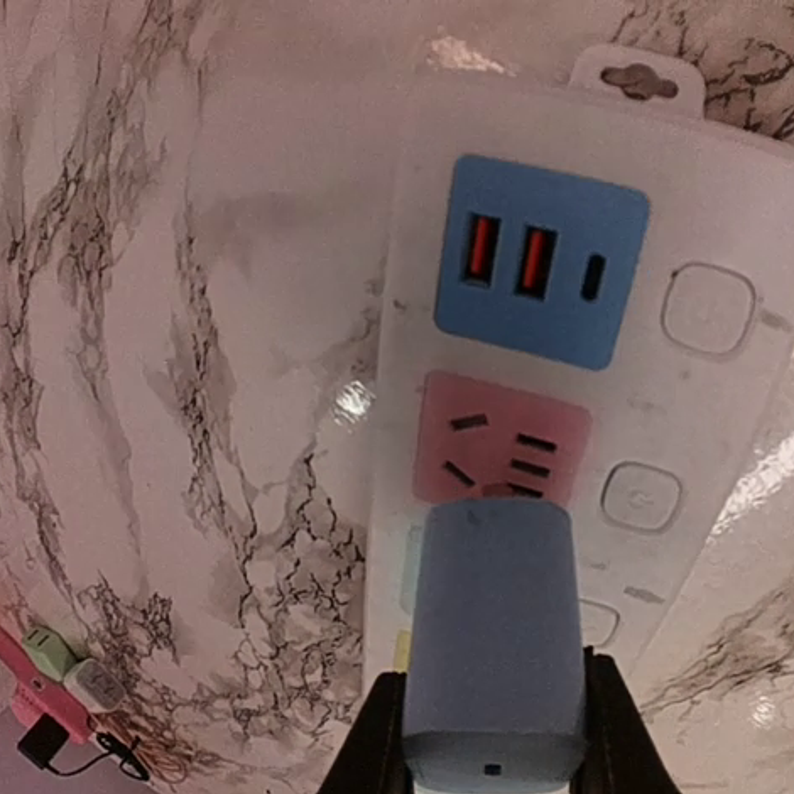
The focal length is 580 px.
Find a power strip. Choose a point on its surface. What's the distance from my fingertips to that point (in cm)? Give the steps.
Where the fingertips would meet: pixel (477, 696), depth ~ 9.4 cm
Power strip: pixel (603, 254), depth ~ 9.5 cm
Ahead = object depth - fingertip depth = 9.5 - 9.4 = 0.1 cm
Right of the fingertips ~ 2.1 cm
Down from the fingertips ~ -7.7 cm
Straight-line distance = sqrt(ahead**2 + right**2 + down**2) = sqrt(0.1**2 + 2.1**2 + (-7.7)**2) = 8.0 cm
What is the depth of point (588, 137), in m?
0.086
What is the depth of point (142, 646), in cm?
29.9
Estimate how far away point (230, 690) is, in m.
0.285
